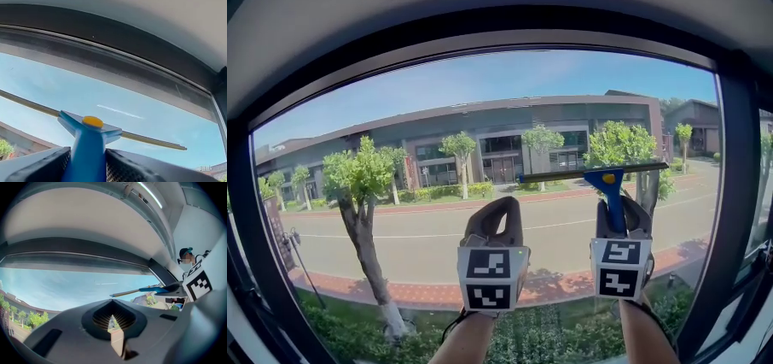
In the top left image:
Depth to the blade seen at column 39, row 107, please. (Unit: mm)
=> 134 millimeters.
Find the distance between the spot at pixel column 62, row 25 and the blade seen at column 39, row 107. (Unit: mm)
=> 295 millimeters.
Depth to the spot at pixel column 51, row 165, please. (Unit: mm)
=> 64 millimeters.
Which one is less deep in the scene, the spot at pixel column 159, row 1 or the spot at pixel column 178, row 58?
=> The spot at pixel column 159, row 1.
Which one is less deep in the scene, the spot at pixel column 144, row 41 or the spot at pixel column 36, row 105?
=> The spot at pixel column 36, row 105.
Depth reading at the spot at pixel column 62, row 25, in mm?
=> 304 millimeters.
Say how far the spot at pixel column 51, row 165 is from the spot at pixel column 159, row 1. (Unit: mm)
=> 407 millimeters.
